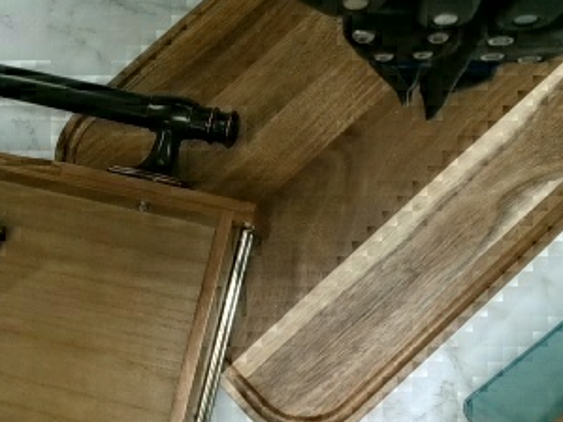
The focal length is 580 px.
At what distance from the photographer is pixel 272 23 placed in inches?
17.78

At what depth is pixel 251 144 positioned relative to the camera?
44.1 centimetres

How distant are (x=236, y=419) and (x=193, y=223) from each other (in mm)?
141

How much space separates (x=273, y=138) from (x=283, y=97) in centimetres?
3.3

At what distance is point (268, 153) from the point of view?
1.439 feet

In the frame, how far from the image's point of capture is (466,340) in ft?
1.349

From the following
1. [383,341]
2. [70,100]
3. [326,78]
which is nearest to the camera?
[70,100]

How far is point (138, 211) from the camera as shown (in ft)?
1.380

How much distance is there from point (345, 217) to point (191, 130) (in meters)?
0.130

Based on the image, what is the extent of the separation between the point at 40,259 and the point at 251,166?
0.532ft

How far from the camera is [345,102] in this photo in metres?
0.440

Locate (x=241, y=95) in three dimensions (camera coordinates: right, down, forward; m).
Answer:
(-0.030, -0.089, 0.446)

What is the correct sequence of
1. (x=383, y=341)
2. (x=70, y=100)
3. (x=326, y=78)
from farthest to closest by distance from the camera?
(x=326, y=78) → (x=383, y=341) → (x=70, y=100)

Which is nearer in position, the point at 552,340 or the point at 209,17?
the point at 552,340

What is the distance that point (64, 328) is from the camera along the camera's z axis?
16.16 inches

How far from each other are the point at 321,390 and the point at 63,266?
0.201m

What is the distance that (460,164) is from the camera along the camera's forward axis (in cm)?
42.5

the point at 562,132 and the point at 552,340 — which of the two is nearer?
the point at 552,340

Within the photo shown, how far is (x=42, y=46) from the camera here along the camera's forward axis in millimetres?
472

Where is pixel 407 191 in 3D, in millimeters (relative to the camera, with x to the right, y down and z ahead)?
(93, -15, 426)

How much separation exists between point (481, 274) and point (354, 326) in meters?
0.098

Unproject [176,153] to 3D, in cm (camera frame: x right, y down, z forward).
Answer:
(-6.8, -3.7, 37.7)
